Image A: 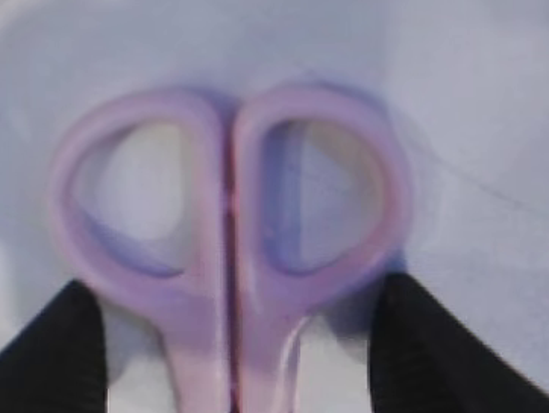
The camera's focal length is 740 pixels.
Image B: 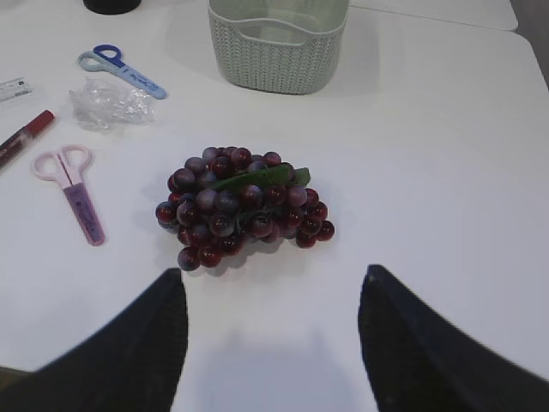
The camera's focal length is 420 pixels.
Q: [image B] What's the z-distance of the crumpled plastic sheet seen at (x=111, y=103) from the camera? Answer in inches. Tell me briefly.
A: I'd say 18.6 inches.
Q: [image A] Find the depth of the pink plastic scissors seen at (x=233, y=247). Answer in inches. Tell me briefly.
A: Estimated at 4.5 inches.
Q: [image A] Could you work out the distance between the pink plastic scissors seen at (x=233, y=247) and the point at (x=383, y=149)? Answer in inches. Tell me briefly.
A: Roughly 1.1 inches in a straight line.
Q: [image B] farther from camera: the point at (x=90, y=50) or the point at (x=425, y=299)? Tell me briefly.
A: The point at (x=90, y=50) is more distant.
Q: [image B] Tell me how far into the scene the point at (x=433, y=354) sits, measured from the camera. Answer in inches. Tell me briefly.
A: Around 3.0 inches.
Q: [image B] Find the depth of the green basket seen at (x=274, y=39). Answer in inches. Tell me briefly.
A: About 17.8 inches from the camera.
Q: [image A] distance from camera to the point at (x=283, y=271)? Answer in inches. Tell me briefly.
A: Looks like 4.6 inches.
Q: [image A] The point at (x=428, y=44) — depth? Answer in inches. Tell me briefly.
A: Close to 4.1 inches.
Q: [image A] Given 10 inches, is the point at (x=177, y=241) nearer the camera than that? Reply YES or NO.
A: YES
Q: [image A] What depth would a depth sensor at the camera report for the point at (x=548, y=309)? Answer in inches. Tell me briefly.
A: Maybe 4.8 inches.
